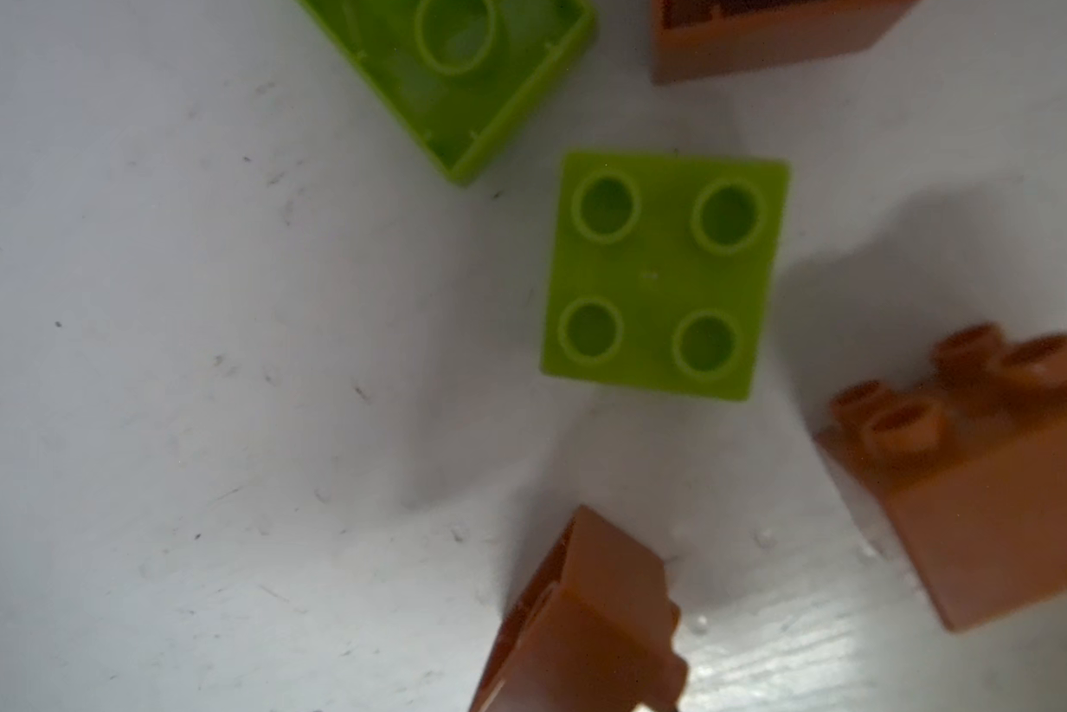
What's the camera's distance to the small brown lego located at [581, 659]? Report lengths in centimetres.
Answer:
8.8 cm
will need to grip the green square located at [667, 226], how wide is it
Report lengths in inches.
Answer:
1.2 in
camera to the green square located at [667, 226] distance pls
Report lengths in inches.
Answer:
3.3 in
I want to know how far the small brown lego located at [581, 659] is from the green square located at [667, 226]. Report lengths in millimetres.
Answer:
61 mm
